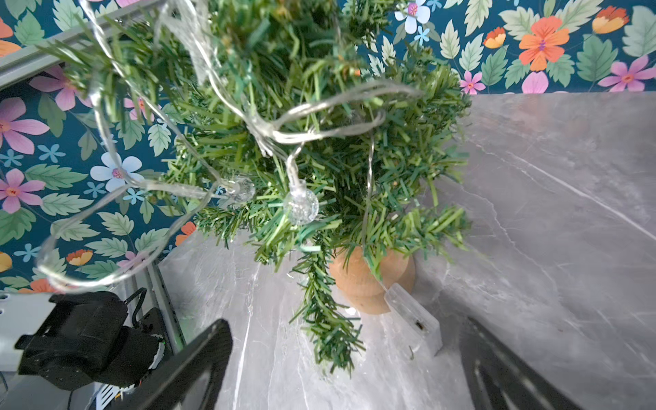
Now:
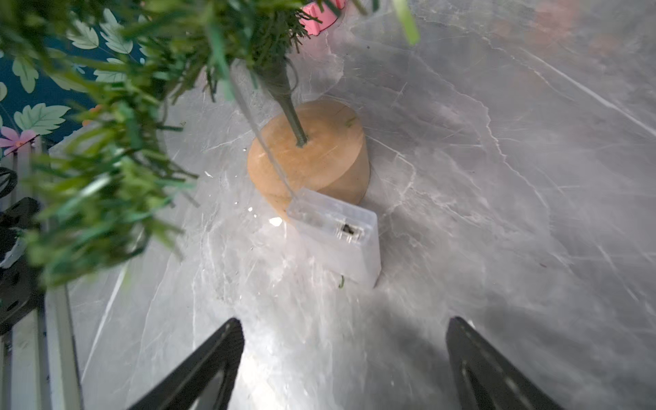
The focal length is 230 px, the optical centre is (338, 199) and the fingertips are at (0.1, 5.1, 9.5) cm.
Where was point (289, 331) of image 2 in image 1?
[381, 401]
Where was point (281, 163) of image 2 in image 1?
[355, 270]
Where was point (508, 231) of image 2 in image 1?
[528, 304]
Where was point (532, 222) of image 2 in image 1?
[545, 295]
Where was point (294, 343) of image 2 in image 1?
out of view
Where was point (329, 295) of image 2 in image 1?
[405, 368]
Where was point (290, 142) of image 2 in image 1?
[357, 253]
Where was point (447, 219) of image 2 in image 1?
[481, 298]
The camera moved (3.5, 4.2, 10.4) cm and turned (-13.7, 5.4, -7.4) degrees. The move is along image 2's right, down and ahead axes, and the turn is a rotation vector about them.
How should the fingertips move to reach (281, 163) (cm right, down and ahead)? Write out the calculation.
In image 1: (355, 270)
Lens distortion: small, but non-square pixels can throw off triangulation
Estimated depth ≈ 19.8 cm
Right of the camera ≈ -4.9 cm
Down from the camera ≈ -2.9 cm
From the fingertips = (right, down, depth) − fingertips = (-4.9, -2.9, 19.8) − (0.1, 5.1, 9.5) = (-5.0, -8.0, 10.3) cm
Between the fingers? no
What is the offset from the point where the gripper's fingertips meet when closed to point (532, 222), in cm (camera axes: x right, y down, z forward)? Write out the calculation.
In image 1: (545, 295)
Lens distortion: small
Corrected for the turn = (545, 295) rotated by (13.7, -5.4, 7.4) degrees = (487, 251)
Shift in x = 487 − 532 = -45 px
Pixels from centre = 487 − 338 = 149 px
Depth = (focal length × move right − pixels from centre × move ahead) ÷ shift = (230 × 3.5 − 149 × 10.4) ÷ (-45) = (805 − 1549.6) ÷ (-45) = -744.6 ÷ (-45) = 16.5 cm
Right of the camera = (x − centre x) × depth ÷ focal length = (532 − 338) × 16.5 ÷ 230 = 13.9 cm
Down from the camera = (y − centre y) × depth ÷ focal length = (222 − 199) × 16.5 ÷ 230 = 1.6 cm
From the fingertips = (right, down, depth) − fingertips = (13.9, 1.6, 16.5) − (0.1, 5.1, 9.5) = (13.8, -3.5, 7.0) cm
Between the fingers? no
